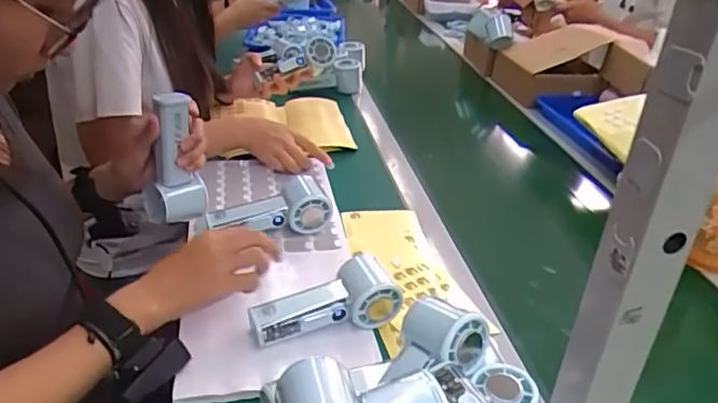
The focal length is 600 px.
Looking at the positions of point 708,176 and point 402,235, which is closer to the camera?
point 708,176

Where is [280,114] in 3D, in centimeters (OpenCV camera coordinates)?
(-15.7, -17.4, 121.5)

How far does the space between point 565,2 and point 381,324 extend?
1447 mm

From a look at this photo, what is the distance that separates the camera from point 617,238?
1.271 ft

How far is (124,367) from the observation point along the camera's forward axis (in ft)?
1.742

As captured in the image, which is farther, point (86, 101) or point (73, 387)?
point (86, 101)

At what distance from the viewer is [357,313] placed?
0.626 m

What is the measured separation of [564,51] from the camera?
1.316 m

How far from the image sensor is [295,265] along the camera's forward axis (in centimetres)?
74.8

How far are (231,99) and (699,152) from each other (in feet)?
3.215

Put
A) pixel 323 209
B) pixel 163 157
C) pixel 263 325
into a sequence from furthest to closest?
pixel 323 209 → pixel 163 157 → pixel 263 325

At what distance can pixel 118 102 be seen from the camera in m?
0.845

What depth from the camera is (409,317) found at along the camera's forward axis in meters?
0.545

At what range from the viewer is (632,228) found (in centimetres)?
37.4

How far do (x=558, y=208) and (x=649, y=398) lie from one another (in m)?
0.627

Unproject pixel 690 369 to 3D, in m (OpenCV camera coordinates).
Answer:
(0.582, 0.294, 1.060)

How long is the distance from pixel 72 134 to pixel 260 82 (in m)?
0.337

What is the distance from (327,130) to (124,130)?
1.239ft

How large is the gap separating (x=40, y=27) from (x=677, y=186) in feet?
1.521

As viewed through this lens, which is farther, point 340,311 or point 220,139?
point 220,139

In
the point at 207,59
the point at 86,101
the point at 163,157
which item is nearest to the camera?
the point at 163,157

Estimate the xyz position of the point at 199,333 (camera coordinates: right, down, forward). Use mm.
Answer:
(-164, 136, 624)

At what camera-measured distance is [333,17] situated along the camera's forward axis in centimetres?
195.6
